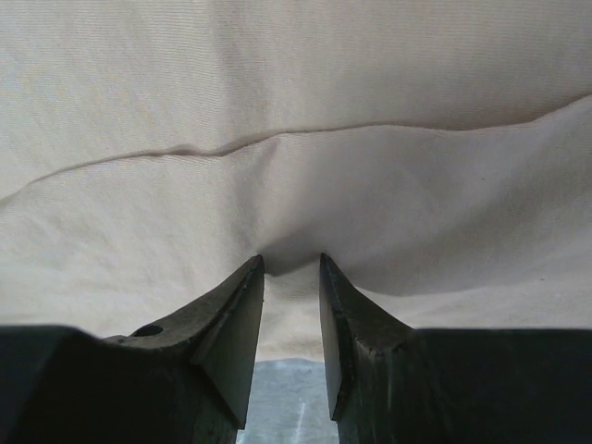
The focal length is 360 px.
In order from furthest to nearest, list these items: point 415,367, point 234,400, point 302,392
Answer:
point 302,392
point 234,400
point 415,367

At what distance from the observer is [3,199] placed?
16.9cm

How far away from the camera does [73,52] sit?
0.116 m

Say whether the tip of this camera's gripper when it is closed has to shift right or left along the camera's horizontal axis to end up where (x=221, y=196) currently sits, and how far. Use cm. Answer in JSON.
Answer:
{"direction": "left", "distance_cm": 2.6}

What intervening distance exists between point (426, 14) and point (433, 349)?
0.281 feet

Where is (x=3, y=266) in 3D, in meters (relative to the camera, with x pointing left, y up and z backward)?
(0.169, -0.026, -0.203)

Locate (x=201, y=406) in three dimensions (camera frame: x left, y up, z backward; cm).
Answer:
(1.9, -3.4, -6.6)

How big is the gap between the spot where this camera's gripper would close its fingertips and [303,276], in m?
0.013

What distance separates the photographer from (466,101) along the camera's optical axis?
0.099 meters

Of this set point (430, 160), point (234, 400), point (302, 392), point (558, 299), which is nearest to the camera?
point (234, 400)

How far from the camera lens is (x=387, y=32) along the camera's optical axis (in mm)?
93

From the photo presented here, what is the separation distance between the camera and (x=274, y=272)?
16.2cm

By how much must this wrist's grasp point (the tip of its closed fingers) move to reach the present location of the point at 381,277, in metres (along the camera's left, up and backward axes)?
(-0.037, -0.005, 0.000)

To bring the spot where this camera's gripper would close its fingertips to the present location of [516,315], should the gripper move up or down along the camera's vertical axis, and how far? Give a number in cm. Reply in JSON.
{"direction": "down", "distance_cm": 2.2}

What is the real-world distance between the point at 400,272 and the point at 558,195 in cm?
6.0

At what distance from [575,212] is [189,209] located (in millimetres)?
136

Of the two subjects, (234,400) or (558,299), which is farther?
(558,299)

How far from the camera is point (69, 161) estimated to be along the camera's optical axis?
0.146 metres

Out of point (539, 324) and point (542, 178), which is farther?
point (539, 324)

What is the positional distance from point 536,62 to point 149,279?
7.21 inches

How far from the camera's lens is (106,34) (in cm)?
11.0

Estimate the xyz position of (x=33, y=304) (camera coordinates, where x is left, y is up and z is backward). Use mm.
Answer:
(171, -54, -228)

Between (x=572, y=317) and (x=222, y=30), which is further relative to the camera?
(x=572, y=317)

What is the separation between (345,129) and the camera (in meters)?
0.112

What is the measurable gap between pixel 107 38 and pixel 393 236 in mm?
115

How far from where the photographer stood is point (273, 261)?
0.518 feet

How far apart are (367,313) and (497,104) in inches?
2.59
